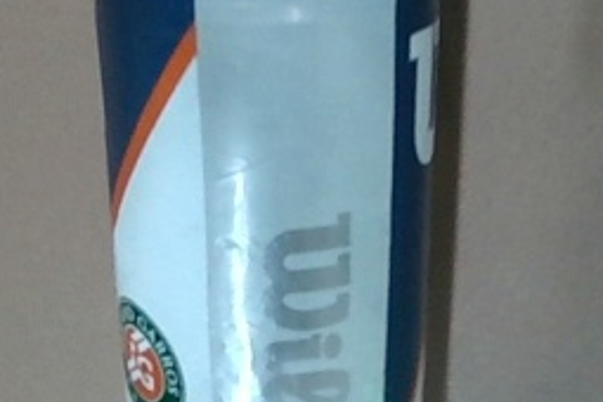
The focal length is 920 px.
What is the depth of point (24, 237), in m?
0.277
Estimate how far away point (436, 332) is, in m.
0.259
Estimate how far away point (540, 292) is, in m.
0.247
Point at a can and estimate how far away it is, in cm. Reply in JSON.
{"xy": [266, 34], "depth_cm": 16.4}
